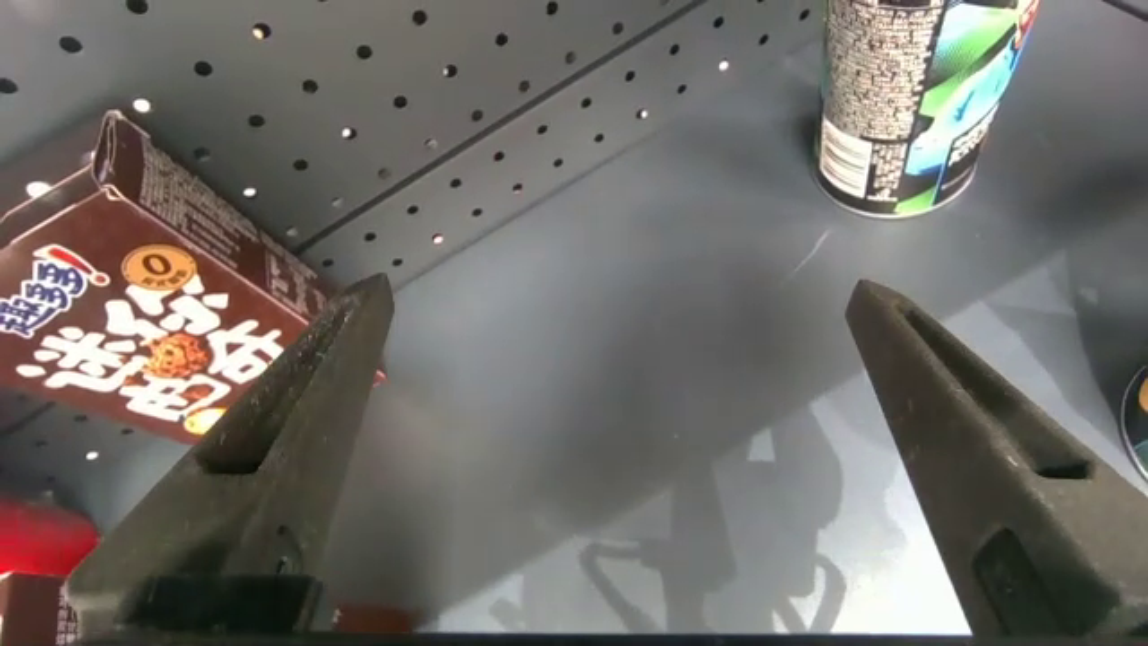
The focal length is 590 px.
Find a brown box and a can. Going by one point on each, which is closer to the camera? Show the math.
Brown box: pixel (156, 298), depth ≈ 20.5 cm
Can: pixel (922, 54), depth ≈ 18.4 cm
Comparison: 18.4 < 20.5
Closer: can
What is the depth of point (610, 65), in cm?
27.4
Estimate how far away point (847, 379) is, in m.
0.228
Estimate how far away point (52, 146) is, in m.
0.198
